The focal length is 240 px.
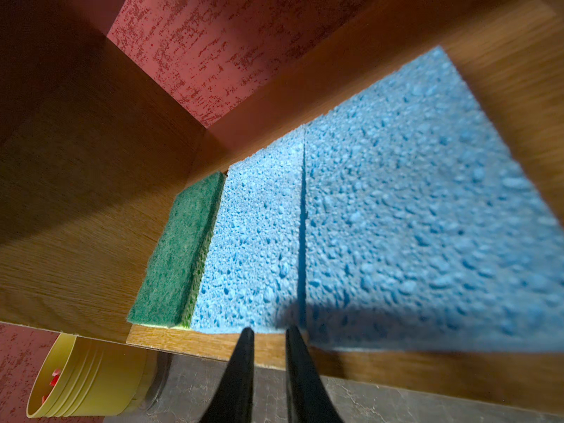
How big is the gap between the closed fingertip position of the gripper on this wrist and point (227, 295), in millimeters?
43

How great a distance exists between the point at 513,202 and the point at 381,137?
5.5 cm

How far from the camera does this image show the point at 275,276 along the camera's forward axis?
0.383ft

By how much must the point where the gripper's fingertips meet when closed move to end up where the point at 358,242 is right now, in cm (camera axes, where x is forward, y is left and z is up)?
(0.3, -3.8, 3.7)

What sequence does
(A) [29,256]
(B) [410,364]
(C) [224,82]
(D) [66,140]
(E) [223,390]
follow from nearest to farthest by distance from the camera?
(E) [223,390] → (B) [410,364] → (A) [29,256] → (D) [66,140] → (C) [224,82]

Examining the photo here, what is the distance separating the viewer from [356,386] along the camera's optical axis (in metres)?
0.238

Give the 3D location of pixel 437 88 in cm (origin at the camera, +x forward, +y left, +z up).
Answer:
(10.8, -6.8, 5.1)

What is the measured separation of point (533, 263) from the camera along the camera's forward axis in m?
0.067

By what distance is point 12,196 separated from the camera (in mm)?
160

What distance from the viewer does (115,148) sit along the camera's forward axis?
218 mm

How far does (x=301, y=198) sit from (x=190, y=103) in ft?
1.629

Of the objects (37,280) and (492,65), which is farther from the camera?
(37,280)

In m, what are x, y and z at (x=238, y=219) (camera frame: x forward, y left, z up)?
(0.157, 0.030, -0.005)

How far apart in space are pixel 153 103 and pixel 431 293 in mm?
294

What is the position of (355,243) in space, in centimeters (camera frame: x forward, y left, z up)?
(9.9, -2.9, -1.2)

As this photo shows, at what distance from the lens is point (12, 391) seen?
0.404 m

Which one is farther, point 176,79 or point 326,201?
point 176,79

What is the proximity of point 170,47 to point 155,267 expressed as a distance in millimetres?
397

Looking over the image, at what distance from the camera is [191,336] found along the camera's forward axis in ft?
0.498

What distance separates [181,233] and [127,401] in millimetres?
346

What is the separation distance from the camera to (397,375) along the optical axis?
0.281 ft

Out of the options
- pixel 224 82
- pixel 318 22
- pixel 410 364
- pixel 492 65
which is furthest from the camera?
pixel 224 82

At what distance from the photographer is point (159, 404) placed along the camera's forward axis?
0.385m

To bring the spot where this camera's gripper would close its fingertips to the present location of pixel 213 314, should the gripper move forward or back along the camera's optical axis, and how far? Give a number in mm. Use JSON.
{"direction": "forward", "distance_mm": 36}

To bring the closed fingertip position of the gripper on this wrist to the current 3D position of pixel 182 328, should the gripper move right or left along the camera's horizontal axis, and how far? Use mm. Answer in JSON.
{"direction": "left", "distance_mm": 55}

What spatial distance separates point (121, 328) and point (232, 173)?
162mm

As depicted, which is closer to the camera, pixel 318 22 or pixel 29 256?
pixel 29 256
